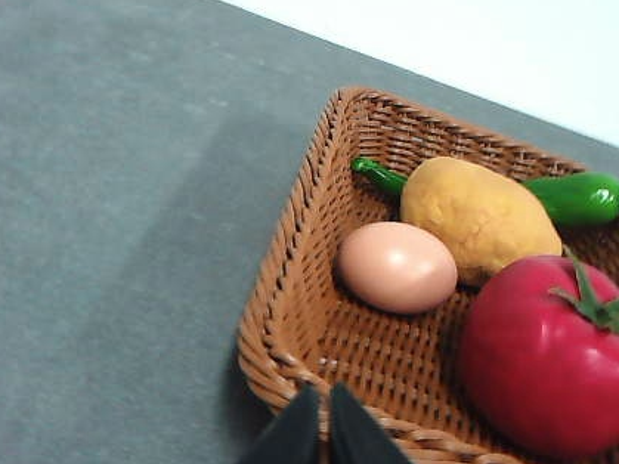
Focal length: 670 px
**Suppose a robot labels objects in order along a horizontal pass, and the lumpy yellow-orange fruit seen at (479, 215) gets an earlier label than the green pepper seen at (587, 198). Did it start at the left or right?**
left

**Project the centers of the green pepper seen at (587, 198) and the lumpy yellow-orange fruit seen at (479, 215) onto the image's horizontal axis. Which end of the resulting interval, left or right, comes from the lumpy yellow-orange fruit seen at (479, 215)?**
left

